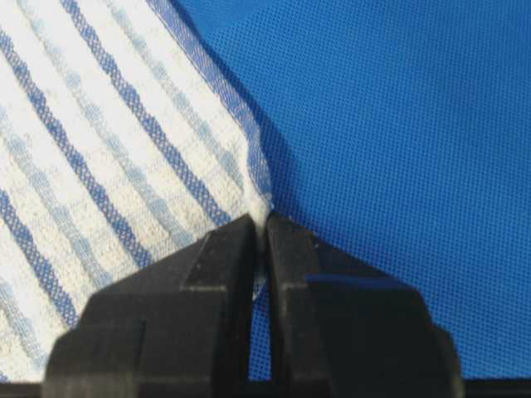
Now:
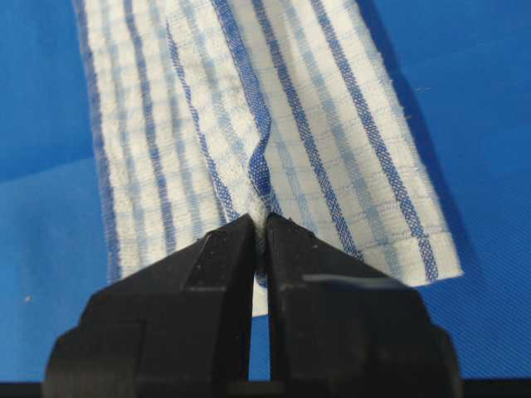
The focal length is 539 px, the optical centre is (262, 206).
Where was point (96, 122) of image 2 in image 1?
out of view
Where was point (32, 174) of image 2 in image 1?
out of view
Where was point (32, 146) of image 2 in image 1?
out of view
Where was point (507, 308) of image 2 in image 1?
out of view
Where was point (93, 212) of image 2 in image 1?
out of view
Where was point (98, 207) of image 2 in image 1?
out of view
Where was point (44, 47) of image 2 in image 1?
out of view
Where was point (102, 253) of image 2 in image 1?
out of view
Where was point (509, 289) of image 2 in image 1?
out of view
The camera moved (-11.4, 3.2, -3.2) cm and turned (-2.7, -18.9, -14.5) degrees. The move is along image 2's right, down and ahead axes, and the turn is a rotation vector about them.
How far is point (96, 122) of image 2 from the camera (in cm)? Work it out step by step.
Match in image 1: out of view, so can't triangulate
Depth by eye ≈ 26.9 cm
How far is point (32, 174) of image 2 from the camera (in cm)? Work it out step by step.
Match in image 1: out of view, so can't triangulate
Depth by eye ≈ 27.1 cm
